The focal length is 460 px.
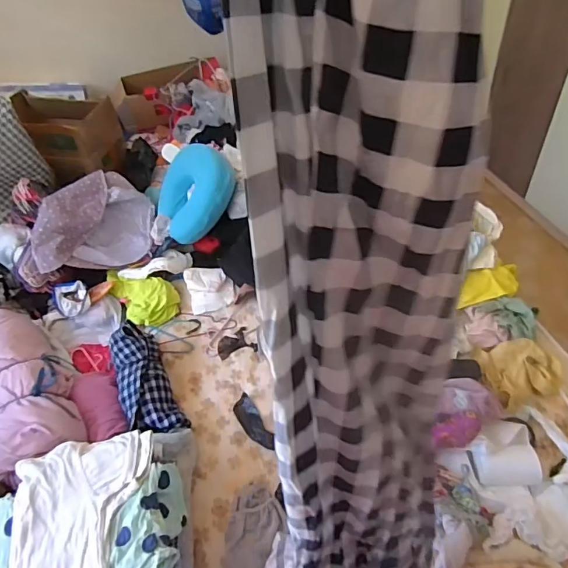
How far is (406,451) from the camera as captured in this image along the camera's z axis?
42.2 cm

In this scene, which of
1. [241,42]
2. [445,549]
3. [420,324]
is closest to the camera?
[241,42]

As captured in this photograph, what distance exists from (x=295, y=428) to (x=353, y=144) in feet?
0.618

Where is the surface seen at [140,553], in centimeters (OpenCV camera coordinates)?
(-21.3, 40.0, 67.8)

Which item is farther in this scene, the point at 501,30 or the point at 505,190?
the point at 505,190

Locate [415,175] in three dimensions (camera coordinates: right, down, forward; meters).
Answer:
(0.068, -0.057, 0.238)

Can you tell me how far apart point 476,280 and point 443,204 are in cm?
94.6

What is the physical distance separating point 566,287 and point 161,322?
1613mm

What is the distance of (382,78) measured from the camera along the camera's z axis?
8.04 inches

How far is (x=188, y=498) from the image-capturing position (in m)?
0.904

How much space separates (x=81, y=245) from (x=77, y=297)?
0.523 ft

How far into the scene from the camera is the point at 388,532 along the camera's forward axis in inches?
18.72

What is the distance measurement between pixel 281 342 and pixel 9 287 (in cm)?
132.2

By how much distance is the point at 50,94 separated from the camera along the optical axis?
1605mm

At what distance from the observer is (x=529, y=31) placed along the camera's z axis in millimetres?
1727

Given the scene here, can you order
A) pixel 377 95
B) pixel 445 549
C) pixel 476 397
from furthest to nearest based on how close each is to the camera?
pixel 476 397 → pixel 445 549 → pixel 377 95

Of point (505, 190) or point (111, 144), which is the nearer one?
point (111, 144)

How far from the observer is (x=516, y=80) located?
6.101 ft

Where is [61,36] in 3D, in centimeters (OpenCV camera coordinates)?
(-76.6, -85.2, 157.5)

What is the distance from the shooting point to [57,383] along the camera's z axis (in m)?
0.999

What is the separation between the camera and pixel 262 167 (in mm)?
214

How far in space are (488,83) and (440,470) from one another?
179.8 centimetres

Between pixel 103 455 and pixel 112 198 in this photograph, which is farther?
pixel 112 198
